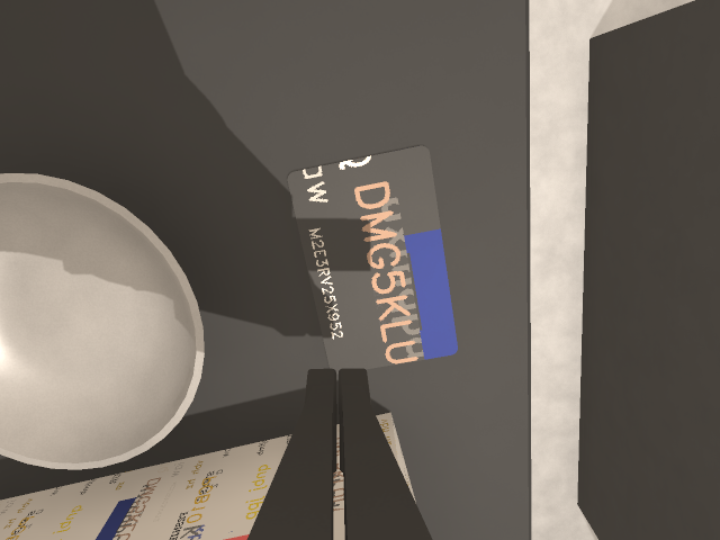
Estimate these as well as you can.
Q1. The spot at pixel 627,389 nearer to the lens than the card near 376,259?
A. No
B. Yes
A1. A.

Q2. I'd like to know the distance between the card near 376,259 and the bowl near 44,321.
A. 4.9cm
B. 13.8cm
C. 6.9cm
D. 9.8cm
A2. B.

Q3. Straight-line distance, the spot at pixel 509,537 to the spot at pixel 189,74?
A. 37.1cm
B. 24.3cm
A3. B.

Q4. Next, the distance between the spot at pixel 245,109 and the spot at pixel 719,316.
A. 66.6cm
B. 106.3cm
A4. A.

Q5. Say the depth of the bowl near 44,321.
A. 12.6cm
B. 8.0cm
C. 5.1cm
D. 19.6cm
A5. D.

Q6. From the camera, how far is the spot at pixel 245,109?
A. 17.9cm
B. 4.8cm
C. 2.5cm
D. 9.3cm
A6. A.

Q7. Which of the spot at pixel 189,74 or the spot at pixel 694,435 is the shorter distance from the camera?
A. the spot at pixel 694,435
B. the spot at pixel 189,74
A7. B.

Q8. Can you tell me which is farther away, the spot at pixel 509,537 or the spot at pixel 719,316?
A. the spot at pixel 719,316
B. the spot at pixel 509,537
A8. A.

